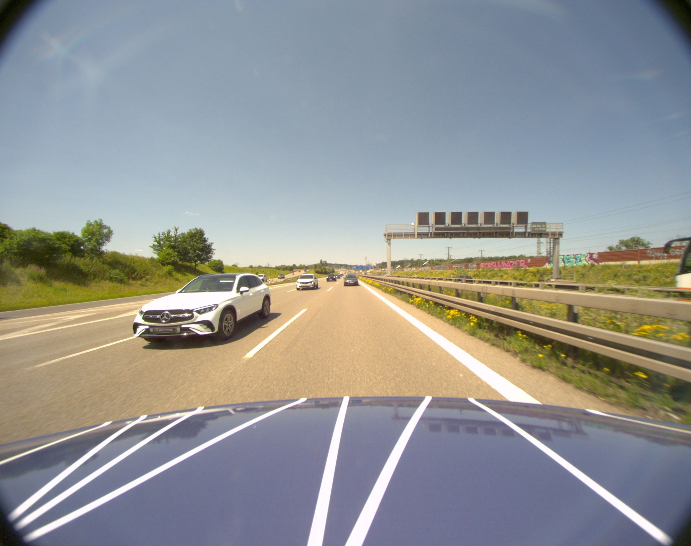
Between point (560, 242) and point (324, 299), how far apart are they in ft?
98.9

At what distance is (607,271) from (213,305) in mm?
46016

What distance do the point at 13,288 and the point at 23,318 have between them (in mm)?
10687

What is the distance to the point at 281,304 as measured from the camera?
13.9m

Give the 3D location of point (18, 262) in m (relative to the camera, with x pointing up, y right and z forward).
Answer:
(1.11, -27.66, 20.45)

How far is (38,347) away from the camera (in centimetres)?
626

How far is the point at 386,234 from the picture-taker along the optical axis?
28753mm

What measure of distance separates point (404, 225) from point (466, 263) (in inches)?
2306

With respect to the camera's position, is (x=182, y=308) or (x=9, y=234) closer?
(x=182, y=308)

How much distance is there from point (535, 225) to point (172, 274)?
49635mm

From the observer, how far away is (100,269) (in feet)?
87.2

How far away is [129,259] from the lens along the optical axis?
109ft

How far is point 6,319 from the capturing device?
11456 millimetres

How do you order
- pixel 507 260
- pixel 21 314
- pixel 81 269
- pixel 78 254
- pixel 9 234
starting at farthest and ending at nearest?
pixel 507 260
pixel 78 254
pixel 81 269
pixel 9 234
pixel 21 314

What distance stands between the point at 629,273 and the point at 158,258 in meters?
63.9

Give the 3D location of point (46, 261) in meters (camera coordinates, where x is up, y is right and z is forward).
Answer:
(1.30, -27.84, 22.49)

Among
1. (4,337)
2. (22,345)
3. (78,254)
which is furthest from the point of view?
(78,254)

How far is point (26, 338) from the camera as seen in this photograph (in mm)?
7342

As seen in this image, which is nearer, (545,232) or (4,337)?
(4,337)

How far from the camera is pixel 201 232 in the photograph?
151ft

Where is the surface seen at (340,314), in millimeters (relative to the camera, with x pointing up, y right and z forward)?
(-1576, -282, 9848)

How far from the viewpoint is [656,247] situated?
2904 centimetres
